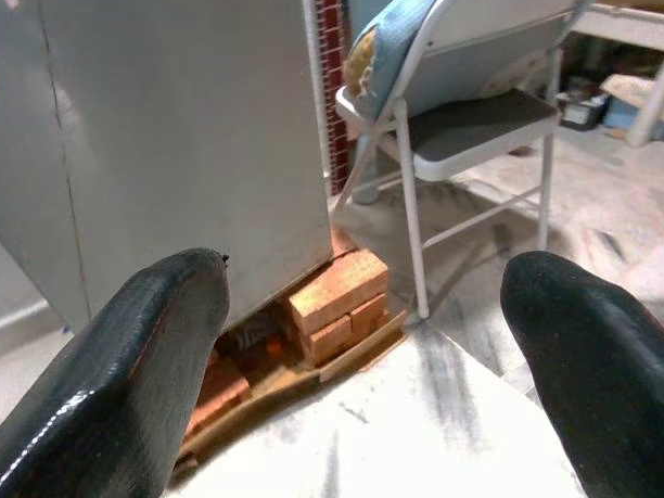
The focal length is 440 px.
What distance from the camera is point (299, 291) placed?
2.857 feet

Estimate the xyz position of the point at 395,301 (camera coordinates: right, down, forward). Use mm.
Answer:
(154, 127, 1073)

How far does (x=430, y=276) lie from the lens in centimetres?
112.0

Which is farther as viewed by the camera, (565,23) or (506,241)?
(506,241)

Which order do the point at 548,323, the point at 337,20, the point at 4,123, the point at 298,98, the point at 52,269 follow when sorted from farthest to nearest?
the point at 337,20 > the point at 298,98 > the point at 52,269 > the point at 4,123 > the point at 548,323

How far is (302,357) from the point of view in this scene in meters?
0.966

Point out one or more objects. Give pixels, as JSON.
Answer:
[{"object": "fridge", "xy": [173, 149]}]

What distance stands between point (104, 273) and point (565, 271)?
24.34 inches

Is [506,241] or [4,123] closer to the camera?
[4,123]

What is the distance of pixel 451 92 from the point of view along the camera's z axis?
87.8 cm

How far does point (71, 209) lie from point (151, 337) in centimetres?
54.9

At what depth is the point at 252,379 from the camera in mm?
944

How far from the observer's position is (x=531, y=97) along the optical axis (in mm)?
950

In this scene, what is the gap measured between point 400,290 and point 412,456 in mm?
399

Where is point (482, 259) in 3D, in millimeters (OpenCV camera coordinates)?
(392, 29, 1145)

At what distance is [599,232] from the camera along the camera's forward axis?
1185 mm

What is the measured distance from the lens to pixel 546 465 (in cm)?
78.2
